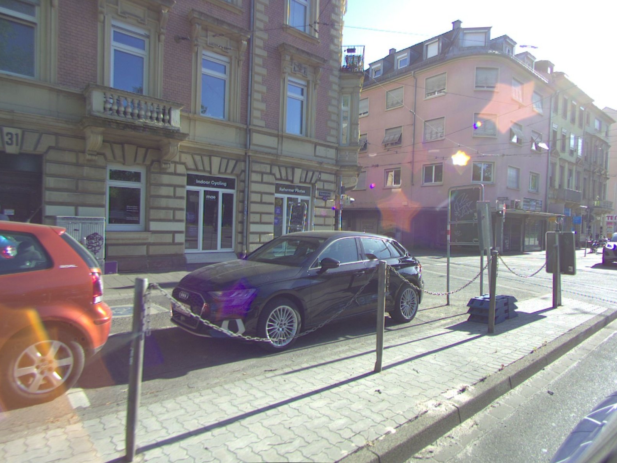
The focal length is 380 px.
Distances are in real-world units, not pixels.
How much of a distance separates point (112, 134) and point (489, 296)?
10442 mm

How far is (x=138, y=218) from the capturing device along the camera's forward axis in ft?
37.4

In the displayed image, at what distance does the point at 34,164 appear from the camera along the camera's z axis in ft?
31.3

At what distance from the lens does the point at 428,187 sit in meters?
28.4

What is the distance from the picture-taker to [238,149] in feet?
42.5

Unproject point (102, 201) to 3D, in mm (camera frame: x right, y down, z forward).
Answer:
(-5738, -811, 10359)

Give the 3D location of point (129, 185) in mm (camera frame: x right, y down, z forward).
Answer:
(-5321, -1306, 11085)

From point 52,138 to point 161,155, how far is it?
9.26 feet

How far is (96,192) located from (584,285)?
13.4m

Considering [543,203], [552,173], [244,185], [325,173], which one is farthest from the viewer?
[552,173]

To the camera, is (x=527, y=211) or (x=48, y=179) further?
(x=527, y=211)

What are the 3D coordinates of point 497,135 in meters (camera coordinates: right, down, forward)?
(12.71, -6.23, 26.46)

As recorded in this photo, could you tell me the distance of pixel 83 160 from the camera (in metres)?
9.98

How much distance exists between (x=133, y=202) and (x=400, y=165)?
2326 centimetres

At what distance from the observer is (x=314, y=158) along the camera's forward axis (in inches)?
600

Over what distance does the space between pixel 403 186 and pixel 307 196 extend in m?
16.6

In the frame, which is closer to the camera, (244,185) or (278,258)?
(278,258)

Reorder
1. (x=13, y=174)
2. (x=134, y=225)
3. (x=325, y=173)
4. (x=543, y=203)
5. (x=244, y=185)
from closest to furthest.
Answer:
(x=13, y=174) → (x=134, y=225) → (x=244, y=185) → (x=325, y=173) → (x=543, y=203)

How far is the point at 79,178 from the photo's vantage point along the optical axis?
1003 centimetres

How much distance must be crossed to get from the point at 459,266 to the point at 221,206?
9300 millimetres

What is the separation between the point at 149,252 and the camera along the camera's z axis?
1129cm

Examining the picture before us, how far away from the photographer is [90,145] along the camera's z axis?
32.0 ft

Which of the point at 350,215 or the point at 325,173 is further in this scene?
the point at 350,215
